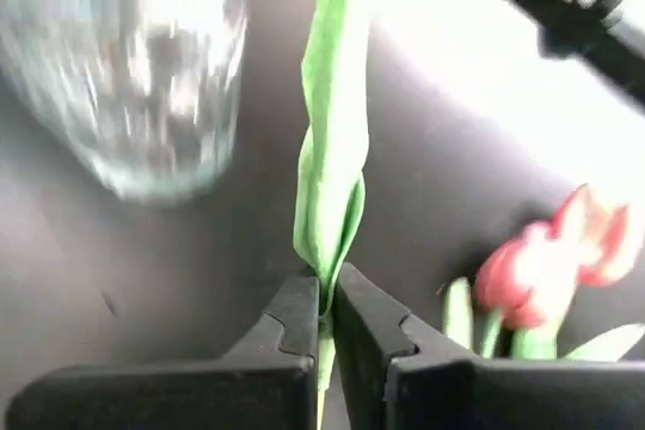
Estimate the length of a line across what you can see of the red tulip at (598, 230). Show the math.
Actual size ~ 4.0 cm
Endpoints: (578, 276), (611, 202)
Size in the image = sqrt((611 - 578)**2 + (276 - 202)**2) = 81 px
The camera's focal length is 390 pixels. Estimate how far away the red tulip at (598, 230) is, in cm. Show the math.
Depth = focal length * actual size / size in the image = 390 * 4.0 / 81 = 19.3 cm
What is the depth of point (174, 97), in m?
0.18
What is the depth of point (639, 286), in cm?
20.6
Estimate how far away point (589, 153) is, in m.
0.22
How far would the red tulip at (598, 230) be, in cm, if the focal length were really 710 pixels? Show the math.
Depth = focal length * actual size / size in the image = 710 * 4.0 / 81 = 35.1 cm
